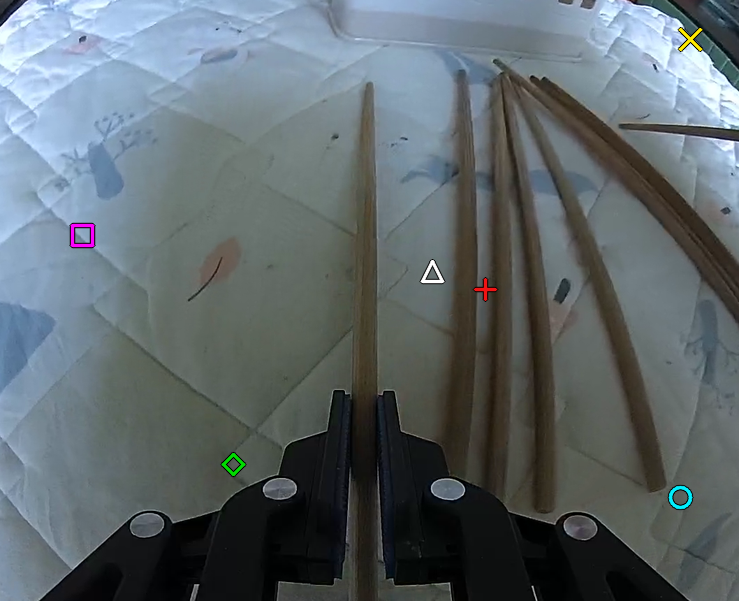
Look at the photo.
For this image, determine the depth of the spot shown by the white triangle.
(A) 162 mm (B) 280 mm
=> A
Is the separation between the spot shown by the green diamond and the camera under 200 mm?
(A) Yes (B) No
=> A
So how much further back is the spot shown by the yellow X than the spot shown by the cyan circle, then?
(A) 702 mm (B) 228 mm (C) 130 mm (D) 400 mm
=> B
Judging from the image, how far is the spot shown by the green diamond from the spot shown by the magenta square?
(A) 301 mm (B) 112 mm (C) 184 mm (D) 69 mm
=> B
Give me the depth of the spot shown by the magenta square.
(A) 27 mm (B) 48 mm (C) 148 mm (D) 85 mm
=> C
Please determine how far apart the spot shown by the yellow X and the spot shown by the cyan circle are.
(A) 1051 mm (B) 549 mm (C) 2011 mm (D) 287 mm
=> B
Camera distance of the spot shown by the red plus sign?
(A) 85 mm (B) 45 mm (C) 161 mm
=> C
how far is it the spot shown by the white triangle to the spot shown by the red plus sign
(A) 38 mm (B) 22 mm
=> B
